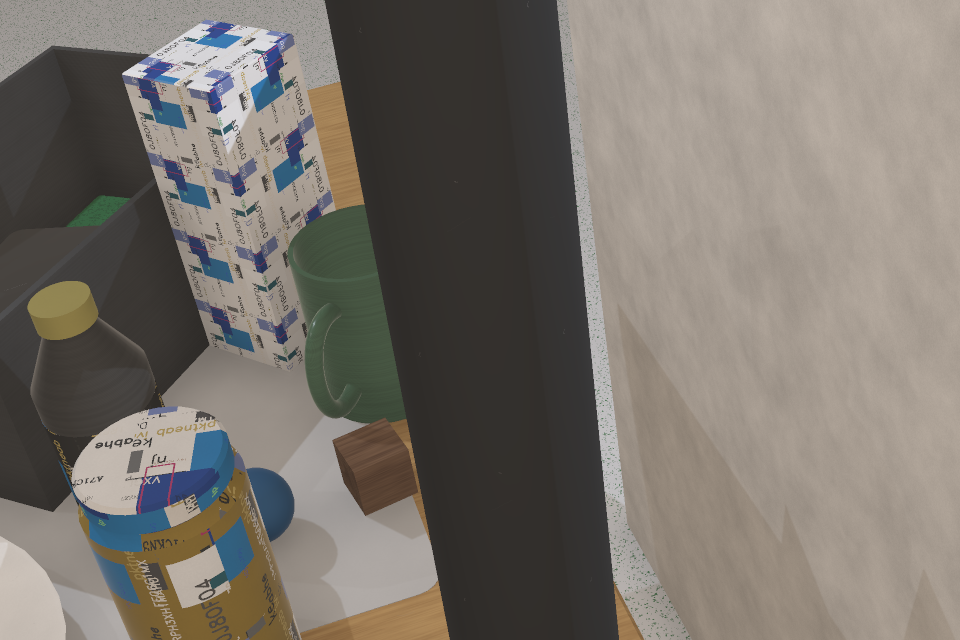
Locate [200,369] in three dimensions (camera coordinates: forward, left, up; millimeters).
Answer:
(872, 172, -31)

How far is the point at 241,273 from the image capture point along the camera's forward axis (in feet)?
2.703

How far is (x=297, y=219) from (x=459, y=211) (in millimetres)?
578

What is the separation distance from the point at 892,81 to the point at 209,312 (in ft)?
1.390

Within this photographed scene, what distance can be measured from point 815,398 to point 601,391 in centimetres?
85.5

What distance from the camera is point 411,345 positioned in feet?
0.933

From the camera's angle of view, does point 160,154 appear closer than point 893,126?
No

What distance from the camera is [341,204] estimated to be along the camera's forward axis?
1.007 m

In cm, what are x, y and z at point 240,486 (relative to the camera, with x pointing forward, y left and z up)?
(59.7, 10.1, -7.0)

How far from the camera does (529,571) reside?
0.312 metres

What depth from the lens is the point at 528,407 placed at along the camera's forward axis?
288 millimetres

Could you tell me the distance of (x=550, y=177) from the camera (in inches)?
10.44

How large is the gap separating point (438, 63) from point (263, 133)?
0.557 m

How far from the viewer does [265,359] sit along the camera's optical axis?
863 millimetres

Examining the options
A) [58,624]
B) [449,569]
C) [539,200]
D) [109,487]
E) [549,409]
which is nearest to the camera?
[539,200]

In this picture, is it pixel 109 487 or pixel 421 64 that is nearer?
pixel 421 64

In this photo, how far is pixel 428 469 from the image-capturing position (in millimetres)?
306

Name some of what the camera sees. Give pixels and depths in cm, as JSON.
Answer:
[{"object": "box", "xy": [235, 177], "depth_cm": 77.5}, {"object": "block", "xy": [375, 466], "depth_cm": 73.2}]
